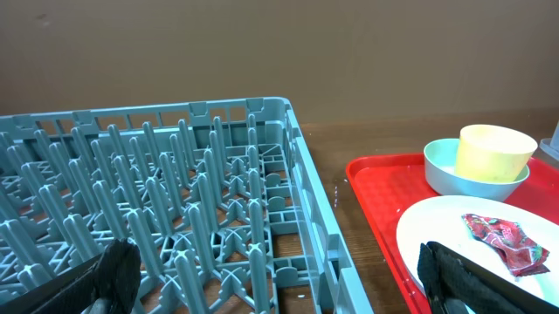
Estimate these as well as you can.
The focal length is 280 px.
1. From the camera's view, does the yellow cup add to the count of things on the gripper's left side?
No.
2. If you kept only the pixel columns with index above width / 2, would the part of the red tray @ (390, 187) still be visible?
Yes.
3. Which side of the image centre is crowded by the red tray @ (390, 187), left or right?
Right.
